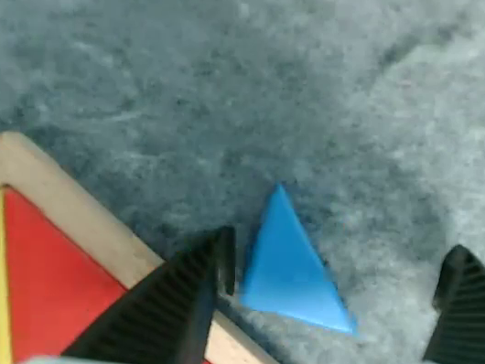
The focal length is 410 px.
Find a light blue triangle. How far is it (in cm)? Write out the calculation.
Position in the image: (290, 271)
Edge pixels: (240, 299), (320, 257)
Size in the image = √((320 − 240)² + (299 − 257)²) = 90 px
True size ≈ 2.4 cm
Depth = focal length × true size ÷ size in the image = 410 × 2.4 ÷ 90 = 10.9 cm
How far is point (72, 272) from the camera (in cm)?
10.5
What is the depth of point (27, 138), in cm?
10.9
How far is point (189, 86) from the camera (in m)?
0.114
